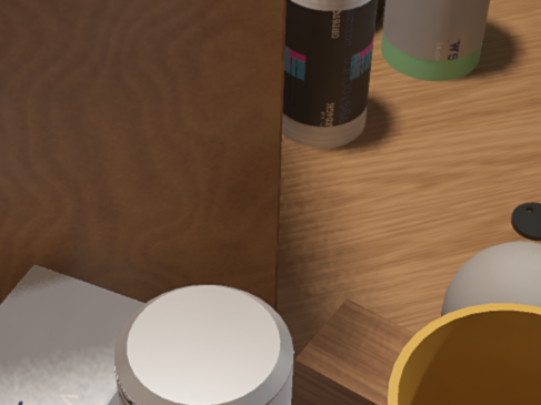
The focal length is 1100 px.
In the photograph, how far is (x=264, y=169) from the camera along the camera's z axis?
0.43 meters

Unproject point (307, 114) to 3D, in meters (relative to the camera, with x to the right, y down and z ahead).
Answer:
(0.019, -0.046, 0.578)

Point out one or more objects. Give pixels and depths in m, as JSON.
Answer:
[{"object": "key", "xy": [539, 224], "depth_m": 0.548}, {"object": "block", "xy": [348, 392], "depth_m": 0.410}]

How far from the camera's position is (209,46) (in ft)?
1.25

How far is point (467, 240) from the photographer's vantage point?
543 millimetres

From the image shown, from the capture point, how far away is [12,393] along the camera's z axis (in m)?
0.39

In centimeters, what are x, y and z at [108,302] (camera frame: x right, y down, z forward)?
(-6.1, 3.8, 41.6)

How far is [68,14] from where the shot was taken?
0.36 metres

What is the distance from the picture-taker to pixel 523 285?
1.424ft

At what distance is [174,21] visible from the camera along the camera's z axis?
371mm

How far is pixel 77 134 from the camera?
394 mm

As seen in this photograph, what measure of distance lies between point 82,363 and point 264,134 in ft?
0.35
